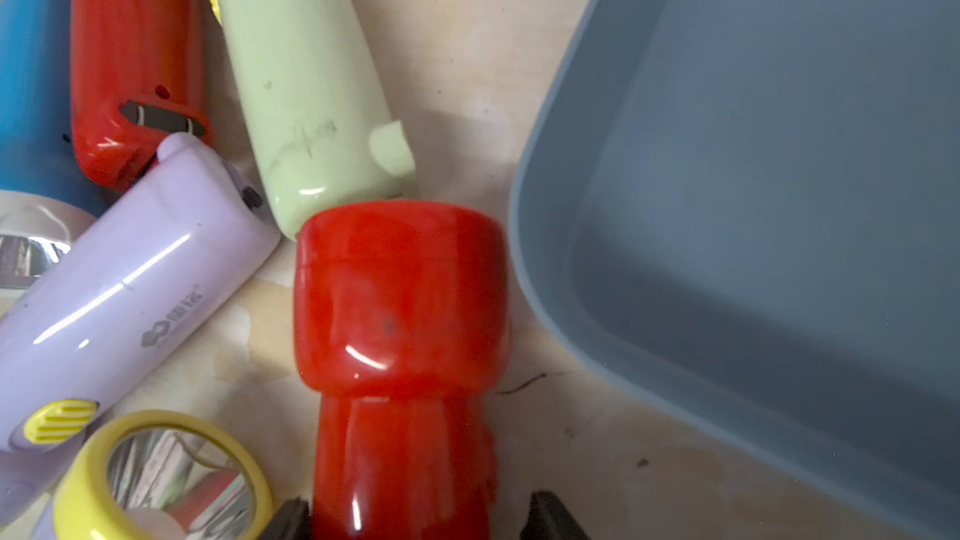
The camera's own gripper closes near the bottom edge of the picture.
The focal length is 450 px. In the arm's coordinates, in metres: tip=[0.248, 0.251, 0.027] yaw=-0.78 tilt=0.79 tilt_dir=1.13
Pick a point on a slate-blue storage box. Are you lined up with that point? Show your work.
Slate-blue storage box: pixel (836, 157)
Spot straight below the gripper: (423, 527)
Gap right in the image ≈ 0.090 m
Gap up in the image ≈ 0.074 m
Image right, in the arm's axes = (cos(yaw), sin(yaw)) = (cos(-0.78), sin(-0.78)) = (0.711, -0.703)
Image up, in the arm's axes = (-sin(yaw), cos(yaw)) = (0.703, 0.711)
Move = gap right · image right + gap up · image up = 0.090 · (0.711, -0.703) + 0.074 · (0.703, 0.711) = (0.116, -0.011) m
Goal = tip + move = (0.248, 0.251) + (0.116, -0.011) = (0.364, 0.240) m
Distance to move = √(0.116² + (-0.011)²) = 0.117 m
Lined up (within 0.02 m)? 0.117 ≥ 0.02, so no
